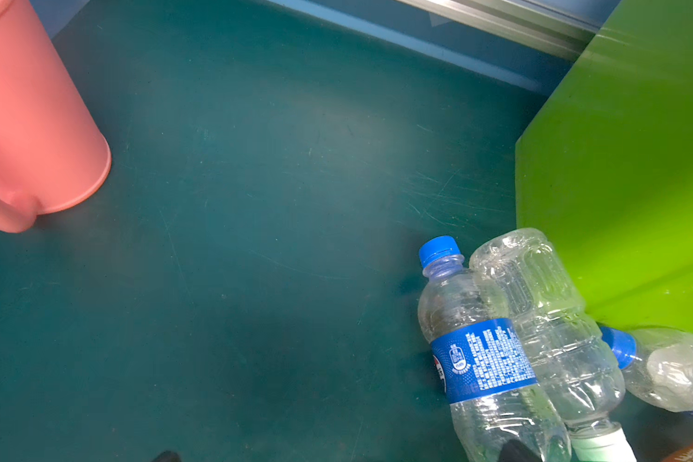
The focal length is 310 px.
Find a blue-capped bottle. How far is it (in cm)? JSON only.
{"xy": [500, 405], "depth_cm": 18.9}
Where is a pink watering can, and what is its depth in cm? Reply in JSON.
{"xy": [0, 139], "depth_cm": 17.8}
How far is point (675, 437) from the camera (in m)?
0.253
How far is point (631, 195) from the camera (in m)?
0.201
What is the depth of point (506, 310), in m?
0.215
